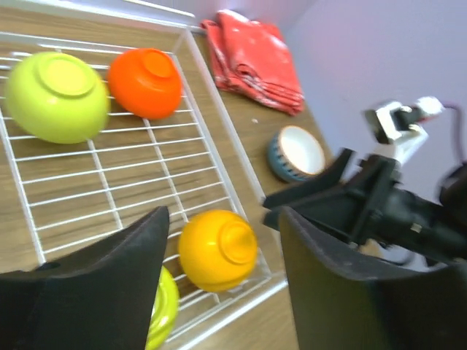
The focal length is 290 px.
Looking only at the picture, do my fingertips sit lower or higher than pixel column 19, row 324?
higher
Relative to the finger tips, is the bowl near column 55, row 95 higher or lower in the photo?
higher
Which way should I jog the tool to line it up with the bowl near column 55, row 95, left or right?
left
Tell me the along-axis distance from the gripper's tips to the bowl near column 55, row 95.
189 mm
